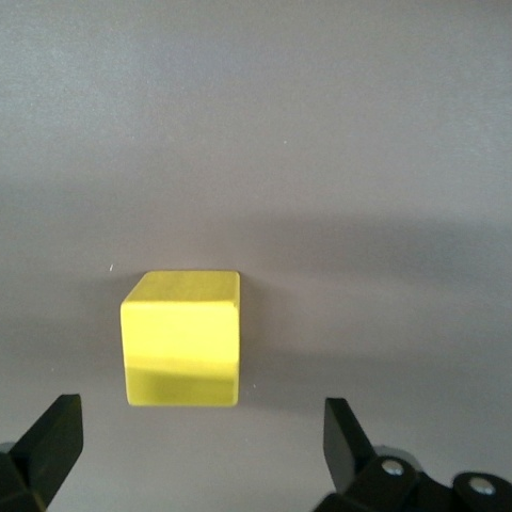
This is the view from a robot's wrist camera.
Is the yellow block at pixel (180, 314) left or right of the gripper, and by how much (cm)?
1.2 left
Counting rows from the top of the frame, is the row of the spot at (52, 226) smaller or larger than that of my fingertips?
smaller
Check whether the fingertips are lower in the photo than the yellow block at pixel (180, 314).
yes
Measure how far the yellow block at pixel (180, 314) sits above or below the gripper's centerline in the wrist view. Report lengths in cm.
3.5 up
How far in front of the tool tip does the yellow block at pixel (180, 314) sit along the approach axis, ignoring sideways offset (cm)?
1.4
